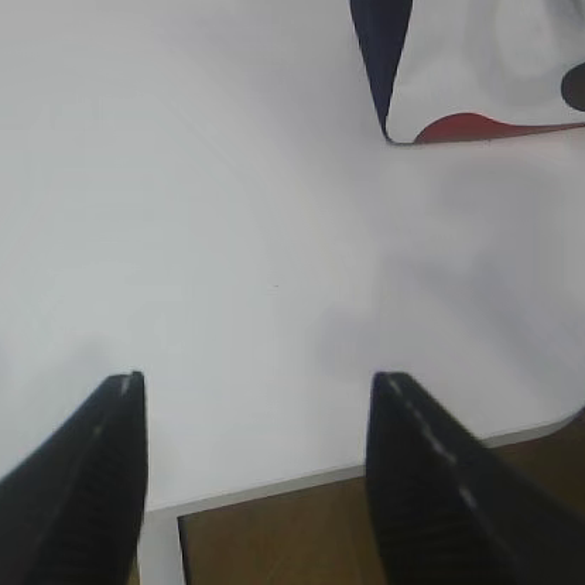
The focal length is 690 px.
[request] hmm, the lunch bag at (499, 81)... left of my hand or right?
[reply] right
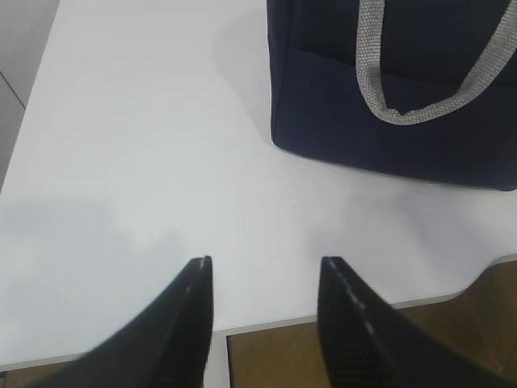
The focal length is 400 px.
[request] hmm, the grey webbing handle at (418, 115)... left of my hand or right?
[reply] right
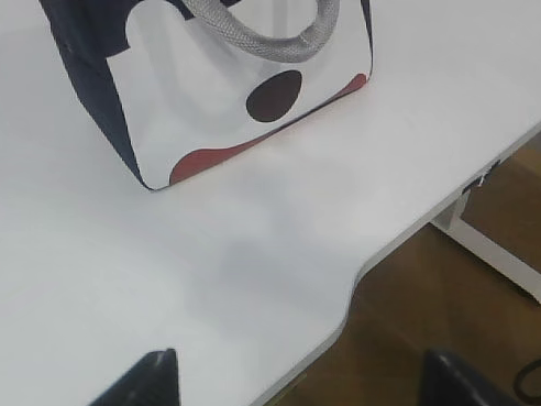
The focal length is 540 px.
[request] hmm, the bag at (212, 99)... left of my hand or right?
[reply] left
